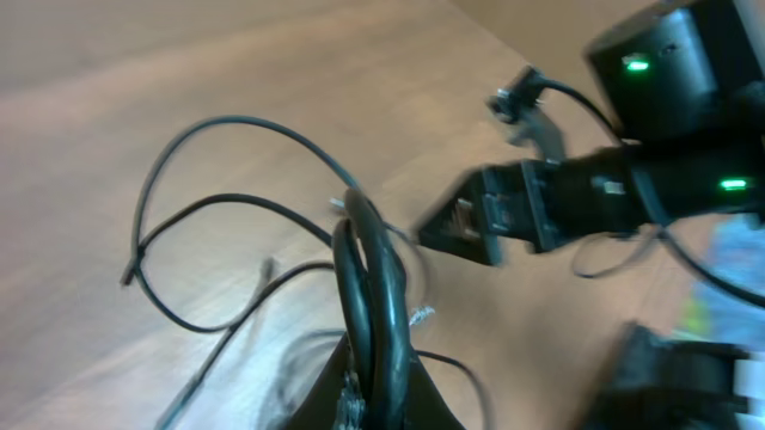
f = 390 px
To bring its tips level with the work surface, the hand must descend 32.2cm.
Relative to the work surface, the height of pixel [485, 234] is 21.9cm.
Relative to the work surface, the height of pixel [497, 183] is 23.5cm.
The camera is 41.6cm above the work surface.
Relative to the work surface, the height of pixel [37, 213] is 0.0cm.
